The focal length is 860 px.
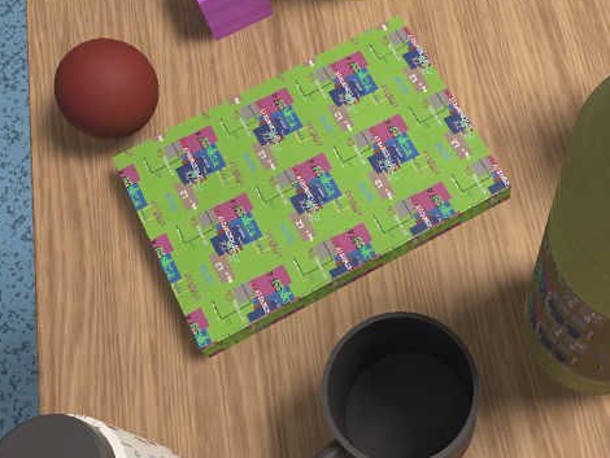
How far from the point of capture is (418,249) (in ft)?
1.798

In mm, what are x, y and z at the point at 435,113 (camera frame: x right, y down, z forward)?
(85, -75, 557)

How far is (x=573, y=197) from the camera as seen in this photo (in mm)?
311

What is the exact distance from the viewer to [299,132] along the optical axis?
1.862ft

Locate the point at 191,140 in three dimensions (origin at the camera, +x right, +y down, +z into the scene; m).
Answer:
(-0.074, -0.058, 0.578)

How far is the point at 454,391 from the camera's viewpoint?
508mm

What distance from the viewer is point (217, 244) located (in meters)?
0.548

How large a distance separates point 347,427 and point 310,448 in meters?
0.025

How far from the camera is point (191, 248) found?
1.805ft

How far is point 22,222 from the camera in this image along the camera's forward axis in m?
1.689

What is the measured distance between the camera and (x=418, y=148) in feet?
1.804
